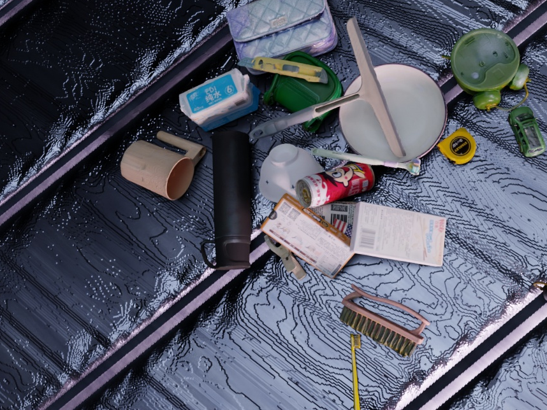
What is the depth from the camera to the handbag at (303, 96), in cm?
107.0
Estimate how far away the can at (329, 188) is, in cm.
99.1
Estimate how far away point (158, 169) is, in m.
1.041
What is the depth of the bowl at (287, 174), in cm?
101.5
